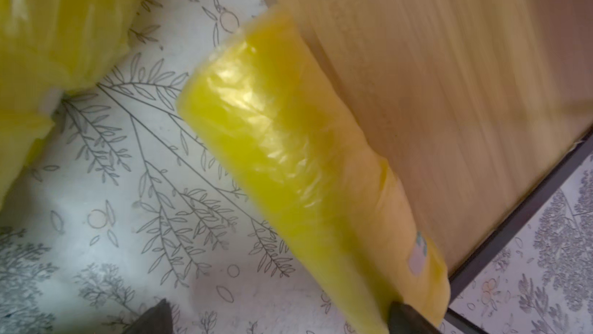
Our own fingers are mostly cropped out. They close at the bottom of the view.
1. Required end-effector translation to the yellow roll at (268, 115) (inches)? Don't use digits.
left: zero inches, then up: three inches, then forward: one inch
